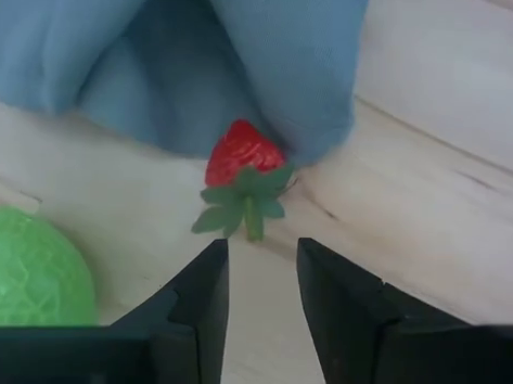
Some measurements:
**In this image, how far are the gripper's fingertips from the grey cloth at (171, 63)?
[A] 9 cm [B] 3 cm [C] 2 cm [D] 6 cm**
A

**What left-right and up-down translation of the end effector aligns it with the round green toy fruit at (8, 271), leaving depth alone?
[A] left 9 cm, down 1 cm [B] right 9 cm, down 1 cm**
A

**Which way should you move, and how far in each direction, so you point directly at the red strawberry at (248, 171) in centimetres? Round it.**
left 0 cm, up 2 cm

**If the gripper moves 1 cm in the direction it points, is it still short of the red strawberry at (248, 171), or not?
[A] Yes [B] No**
A

